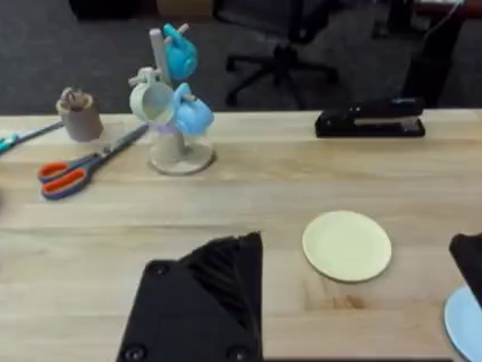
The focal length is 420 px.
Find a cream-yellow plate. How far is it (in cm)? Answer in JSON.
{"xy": [346, 241], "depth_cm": 55.6}
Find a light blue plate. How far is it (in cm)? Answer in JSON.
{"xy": [471, 333], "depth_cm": 46.8}
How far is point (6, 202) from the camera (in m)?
0.61
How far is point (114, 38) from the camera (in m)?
2.90
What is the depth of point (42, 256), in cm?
54.9
